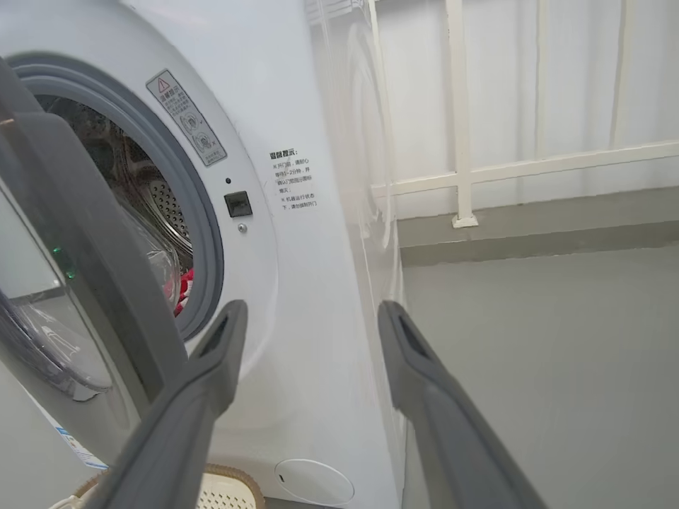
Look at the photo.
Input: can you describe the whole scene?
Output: a white front-loading washing machine stands on the left with its round door open and something red inside the drum. two grey gripper fingers reach in from the bottom, and part of a woven-looking basket shows below the machine. on the right there's a pale railing against a white wall, above a plain grey floor.
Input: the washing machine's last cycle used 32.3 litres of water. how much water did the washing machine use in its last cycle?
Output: it used 32.3 litres of water.
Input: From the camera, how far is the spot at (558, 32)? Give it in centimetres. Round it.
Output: 90
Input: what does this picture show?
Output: a gripper is in front of a front-loading washer with its door open, next to a railing and a grey floor.
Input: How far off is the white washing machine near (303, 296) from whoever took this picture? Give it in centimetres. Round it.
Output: 31
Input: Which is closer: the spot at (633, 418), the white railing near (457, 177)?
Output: spot at (633, 418)
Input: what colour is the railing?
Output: the railing is cream or off-white.
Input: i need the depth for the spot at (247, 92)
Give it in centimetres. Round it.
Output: 24
